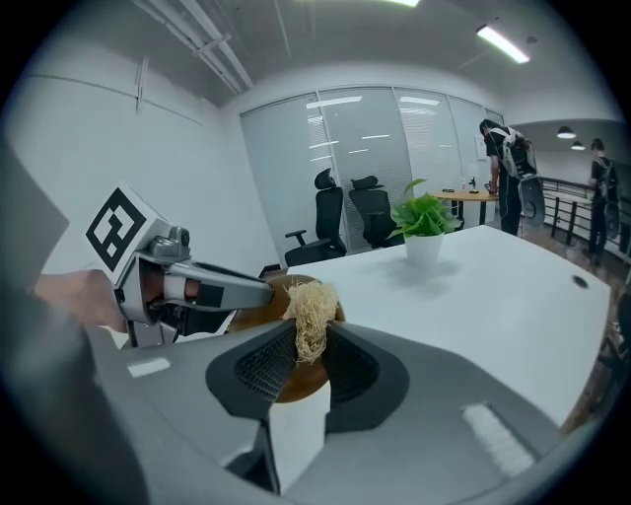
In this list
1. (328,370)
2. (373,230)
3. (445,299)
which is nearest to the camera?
(328,370)

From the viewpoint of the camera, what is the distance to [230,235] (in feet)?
5.091

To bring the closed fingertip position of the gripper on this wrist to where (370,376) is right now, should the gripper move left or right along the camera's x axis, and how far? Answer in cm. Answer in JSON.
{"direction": "right", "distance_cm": 3.2}

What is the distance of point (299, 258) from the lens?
136.0 centimetres

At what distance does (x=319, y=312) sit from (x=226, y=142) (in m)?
2.439

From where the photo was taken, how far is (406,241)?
1.153 feet

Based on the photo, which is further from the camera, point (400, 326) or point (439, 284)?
point (439, 284)

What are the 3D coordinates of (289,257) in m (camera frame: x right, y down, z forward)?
(-0.245, 0.093, 1.456)

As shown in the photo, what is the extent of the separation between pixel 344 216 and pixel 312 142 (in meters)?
1.073

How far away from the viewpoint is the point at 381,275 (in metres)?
0.366

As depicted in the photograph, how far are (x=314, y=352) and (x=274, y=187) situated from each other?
208.7 cm

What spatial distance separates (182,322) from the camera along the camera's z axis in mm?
127

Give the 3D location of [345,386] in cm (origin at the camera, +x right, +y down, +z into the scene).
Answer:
(2.0, 8.8, 7.5)

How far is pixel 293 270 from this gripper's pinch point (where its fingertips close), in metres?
0.405

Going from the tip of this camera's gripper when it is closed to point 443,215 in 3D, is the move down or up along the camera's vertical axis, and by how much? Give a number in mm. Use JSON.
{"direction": "up", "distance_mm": 131}

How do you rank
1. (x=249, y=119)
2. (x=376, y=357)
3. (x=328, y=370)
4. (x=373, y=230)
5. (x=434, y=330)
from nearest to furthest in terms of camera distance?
(x=376, y=357)
(x=328, y=370)
(x=434, y=330)
(x=373, y=230)
(x=249, y=119)

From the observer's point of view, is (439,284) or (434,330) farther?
(439,284)

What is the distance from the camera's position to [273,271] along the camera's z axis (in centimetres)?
222.7

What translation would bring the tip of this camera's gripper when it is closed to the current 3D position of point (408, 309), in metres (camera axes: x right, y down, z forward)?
(0.187, 0.063, 0.139)

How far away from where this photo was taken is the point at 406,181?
1782mm

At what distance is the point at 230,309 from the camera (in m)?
0.121

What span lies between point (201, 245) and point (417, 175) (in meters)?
2.714

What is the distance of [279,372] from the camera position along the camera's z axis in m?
0.078

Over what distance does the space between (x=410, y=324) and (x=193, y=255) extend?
4.591ft

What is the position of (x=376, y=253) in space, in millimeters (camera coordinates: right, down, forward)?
(210, 18, 484)

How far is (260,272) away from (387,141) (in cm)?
255.1
